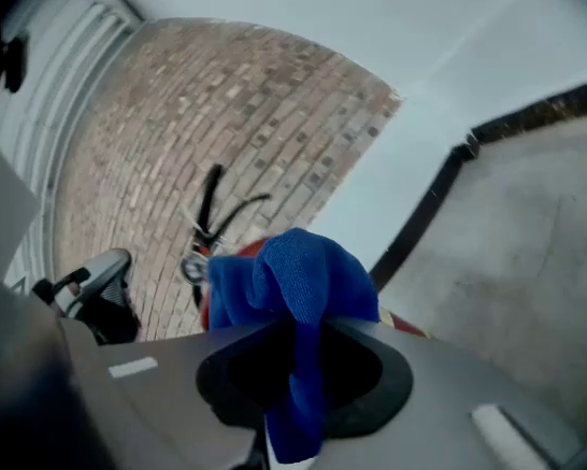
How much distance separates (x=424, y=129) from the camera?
41.9cm

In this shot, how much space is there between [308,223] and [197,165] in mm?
457

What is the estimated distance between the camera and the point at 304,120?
483 mm

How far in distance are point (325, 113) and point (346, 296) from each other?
1.948 feet

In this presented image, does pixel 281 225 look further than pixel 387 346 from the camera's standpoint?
Yes

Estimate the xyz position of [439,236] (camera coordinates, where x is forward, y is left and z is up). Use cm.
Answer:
(38.1, -43.9, -0.3)

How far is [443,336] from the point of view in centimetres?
23.4

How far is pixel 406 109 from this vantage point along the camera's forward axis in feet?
1.415

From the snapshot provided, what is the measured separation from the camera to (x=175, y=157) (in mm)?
536

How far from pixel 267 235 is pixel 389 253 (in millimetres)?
409

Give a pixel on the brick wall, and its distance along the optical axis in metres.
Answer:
(185, 125), 0.517 metres

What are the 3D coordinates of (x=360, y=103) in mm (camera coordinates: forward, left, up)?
(454, -228, 470)

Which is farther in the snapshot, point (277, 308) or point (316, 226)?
point (316, 226)

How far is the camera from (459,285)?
256mm

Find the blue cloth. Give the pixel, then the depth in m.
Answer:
[292,283], 0.097 m

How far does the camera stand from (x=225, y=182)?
1.750 ft

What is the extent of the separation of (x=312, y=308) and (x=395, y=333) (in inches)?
1.92

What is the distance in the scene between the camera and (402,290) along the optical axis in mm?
407
